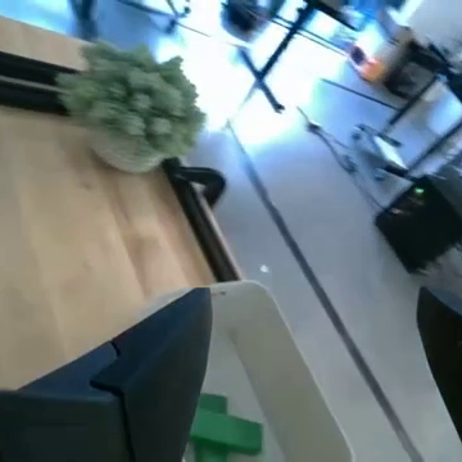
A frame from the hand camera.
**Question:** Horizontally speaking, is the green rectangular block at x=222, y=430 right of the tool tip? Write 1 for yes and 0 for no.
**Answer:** 0

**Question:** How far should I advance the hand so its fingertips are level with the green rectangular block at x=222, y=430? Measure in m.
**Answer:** 0.188 m

